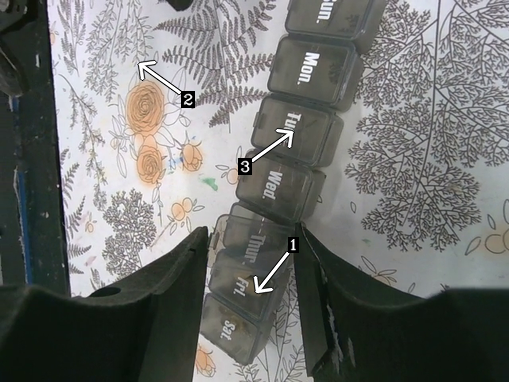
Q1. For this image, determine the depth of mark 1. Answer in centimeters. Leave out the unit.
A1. 15.8

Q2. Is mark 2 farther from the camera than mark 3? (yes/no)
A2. yes

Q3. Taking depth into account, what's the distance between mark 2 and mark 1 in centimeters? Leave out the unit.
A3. 18.0

